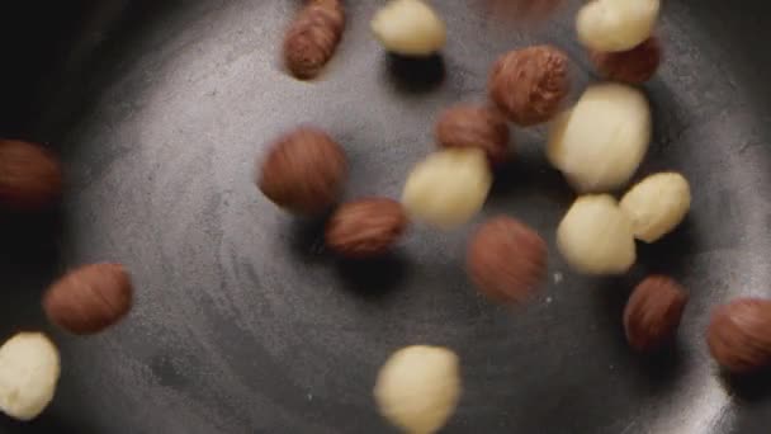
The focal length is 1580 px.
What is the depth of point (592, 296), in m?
0.247
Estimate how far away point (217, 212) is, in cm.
25.3
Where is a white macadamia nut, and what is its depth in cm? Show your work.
Location: (601, 137)
Edge pixels: (568, 182), (637, 90)
Size in the image = √((637 - 568)² + (182 - 90)²) = 115 px
Actual size ≈ 1.7 cm
Depth = focal length · actual size / size in the image = 1580 · 1.7 / 115 = 23.4 cm
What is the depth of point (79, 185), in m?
0.258
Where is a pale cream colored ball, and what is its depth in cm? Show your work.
Location: (448, 187)
Edge pixels: (407, 212), (487, 163)
Size in the image = √((487 - 407)² + (212 - 163)²) = 94 px
Actual size ≈ 1.4 cm
Depth = focal length · actual size / size in the image = 1580 · 1.4 / 94 = 23.5 cm
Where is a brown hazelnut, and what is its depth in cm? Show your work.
Location: (89, 298)
Edge pixels: (46, 314), (131, 284)
Size in the image = √((131 - 46)² + (314 - 284)²) = 90 px
Actual size ≈ 1.4 cm
Depth = focal length · actual size / size in the image = 1580 · 1.4 / 90 = 24.6 cm
